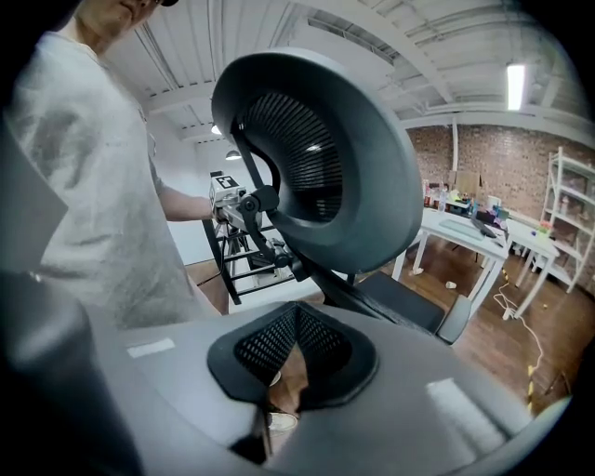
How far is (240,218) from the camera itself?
0.307 meters

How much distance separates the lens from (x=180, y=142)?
2.833 m

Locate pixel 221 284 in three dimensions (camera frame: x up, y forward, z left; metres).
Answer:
(-0.624, 1.564, 0.960)

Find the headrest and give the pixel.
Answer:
[325,157]

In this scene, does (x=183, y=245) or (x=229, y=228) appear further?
(x=183, y=245)

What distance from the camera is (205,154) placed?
4345 mm

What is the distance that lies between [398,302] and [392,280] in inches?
8.07

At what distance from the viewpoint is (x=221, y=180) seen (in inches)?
13.72

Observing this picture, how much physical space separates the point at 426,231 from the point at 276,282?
133.9cm

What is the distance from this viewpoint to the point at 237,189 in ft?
1.170

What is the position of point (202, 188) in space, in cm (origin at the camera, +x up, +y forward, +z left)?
(182.5, 471.8, 378.5)

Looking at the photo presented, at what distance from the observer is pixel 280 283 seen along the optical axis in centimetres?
133.3

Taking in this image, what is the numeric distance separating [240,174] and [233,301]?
5.382m

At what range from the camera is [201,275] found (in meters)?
1.803

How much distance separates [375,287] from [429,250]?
1837 mm

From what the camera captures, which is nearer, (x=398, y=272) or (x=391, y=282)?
(x=391, y=282)

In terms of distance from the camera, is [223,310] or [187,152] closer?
[223,310]

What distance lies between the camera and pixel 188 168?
3.659 m
